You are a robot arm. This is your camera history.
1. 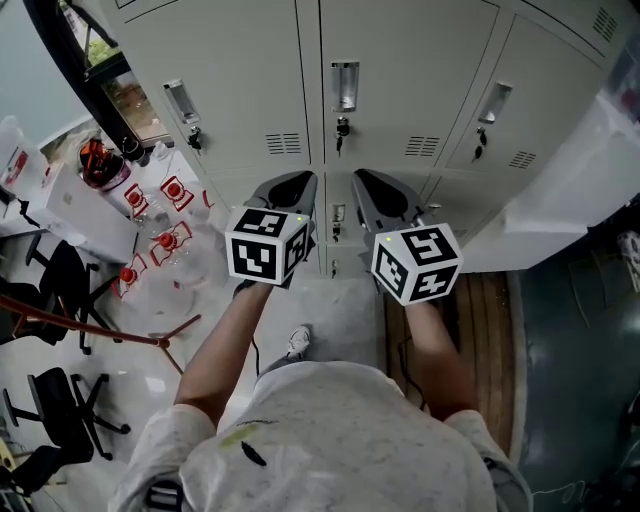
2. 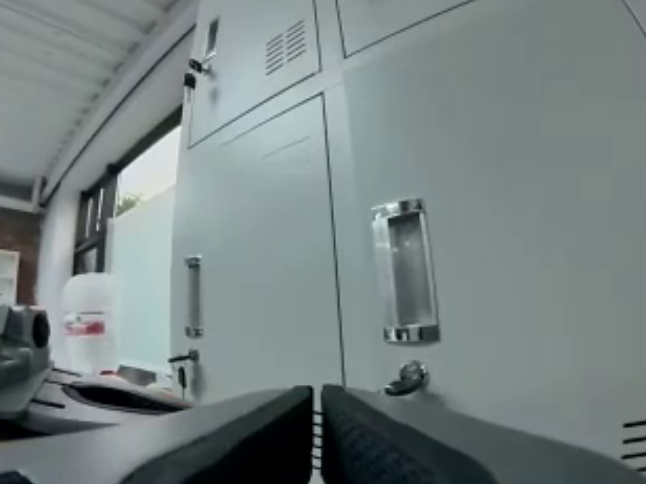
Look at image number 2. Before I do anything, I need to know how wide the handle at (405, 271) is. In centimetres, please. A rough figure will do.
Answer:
5
